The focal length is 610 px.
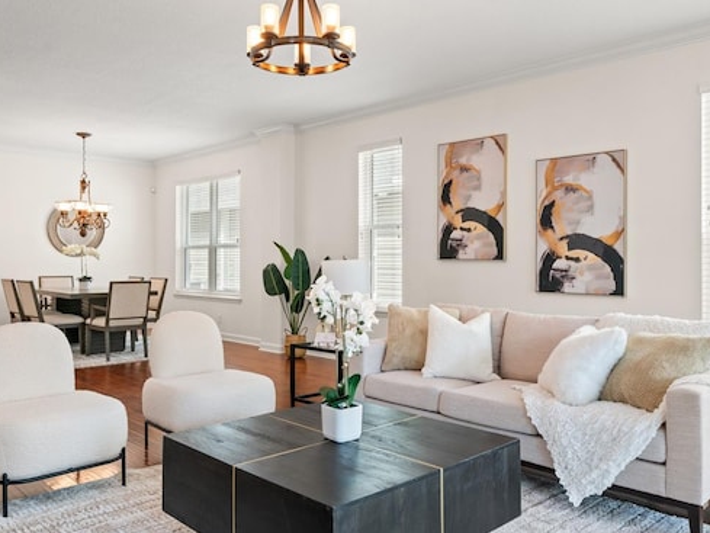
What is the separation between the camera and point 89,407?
310 centimetres

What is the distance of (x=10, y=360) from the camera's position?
3.15 meters

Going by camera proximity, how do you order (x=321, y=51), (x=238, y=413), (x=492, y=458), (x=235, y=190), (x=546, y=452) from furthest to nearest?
(x=235, y=190) → (x=321, y=51) → (x=238, y=413) → (x=546, y=452) → (x=492, y=458)

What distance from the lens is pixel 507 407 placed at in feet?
10.7

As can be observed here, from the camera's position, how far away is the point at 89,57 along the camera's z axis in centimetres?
495

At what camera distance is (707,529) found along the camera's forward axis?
275cm

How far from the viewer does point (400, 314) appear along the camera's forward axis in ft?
14.3

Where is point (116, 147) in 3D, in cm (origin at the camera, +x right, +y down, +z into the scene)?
(-355, -177, 897)

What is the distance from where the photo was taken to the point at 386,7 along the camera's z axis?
4.00m

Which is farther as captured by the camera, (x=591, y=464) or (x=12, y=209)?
(x=12, y=209)

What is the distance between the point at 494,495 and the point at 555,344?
5.19 ft

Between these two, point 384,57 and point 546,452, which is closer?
point 546,452

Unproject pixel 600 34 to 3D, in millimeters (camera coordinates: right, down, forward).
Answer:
(1784, -1690, 4466)

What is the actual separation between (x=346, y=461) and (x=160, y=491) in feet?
4.32

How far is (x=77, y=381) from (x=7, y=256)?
4103 mm

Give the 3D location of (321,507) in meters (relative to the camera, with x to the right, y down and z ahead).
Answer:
(-0.10, 0.74, 1.88)

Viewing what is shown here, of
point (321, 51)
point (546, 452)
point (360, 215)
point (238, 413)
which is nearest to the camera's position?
point (546, 452)

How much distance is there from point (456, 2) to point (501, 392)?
8.07 ft

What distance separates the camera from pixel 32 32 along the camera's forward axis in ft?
14.4

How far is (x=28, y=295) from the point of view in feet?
23.0

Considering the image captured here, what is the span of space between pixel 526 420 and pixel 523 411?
46 millimetres

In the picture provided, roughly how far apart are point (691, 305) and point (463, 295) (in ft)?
6.43

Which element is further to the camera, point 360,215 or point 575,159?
point 360,215
